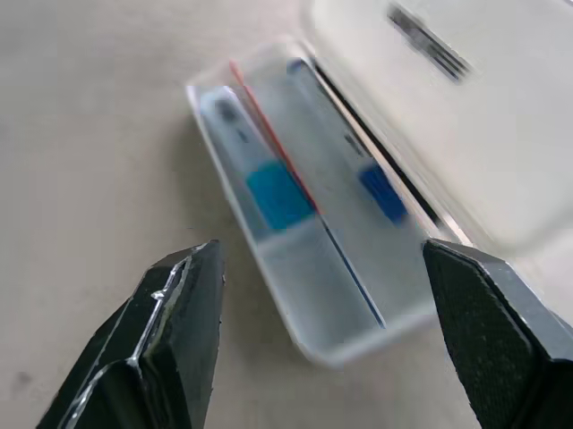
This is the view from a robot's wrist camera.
For this image, determine the depth of pixel 460,268. Answer: 3.2 in
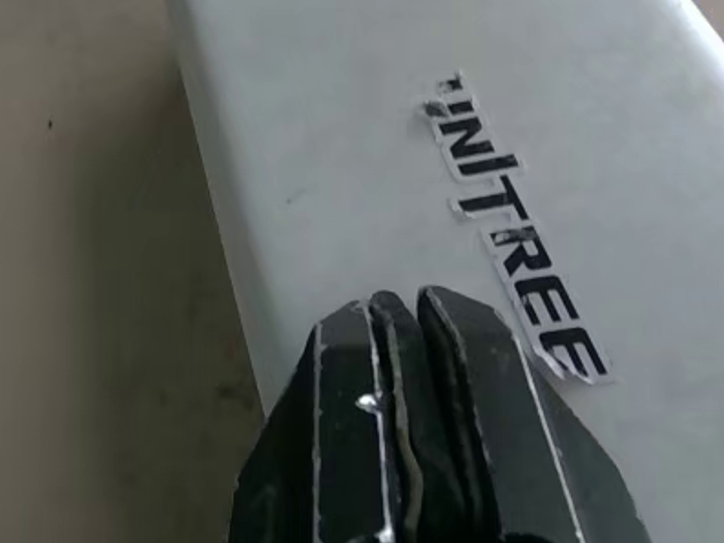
For this image, determine the depth of pixel 695,135. Answer: 4.0 in
